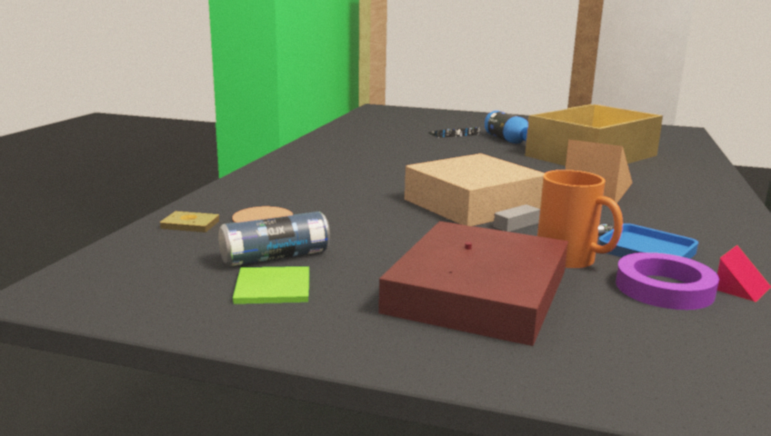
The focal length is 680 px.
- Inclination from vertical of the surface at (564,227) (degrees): 0
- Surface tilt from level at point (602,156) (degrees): 90
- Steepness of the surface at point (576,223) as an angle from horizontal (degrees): 90
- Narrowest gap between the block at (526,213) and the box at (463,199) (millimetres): 16
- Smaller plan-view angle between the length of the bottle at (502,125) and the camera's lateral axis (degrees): 68
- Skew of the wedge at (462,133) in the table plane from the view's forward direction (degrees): 68
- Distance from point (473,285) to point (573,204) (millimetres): 209
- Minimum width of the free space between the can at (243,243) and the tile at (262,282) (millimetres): 12
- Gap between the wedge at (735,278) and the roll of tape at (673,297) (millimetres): 5
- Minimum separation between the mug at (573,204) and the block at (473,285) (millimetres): 14
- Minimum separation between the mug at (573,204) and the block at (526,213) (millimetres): 69
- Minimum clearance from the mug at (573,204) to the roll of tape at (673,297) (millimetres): 15
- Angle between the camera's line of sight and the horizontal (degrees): 19
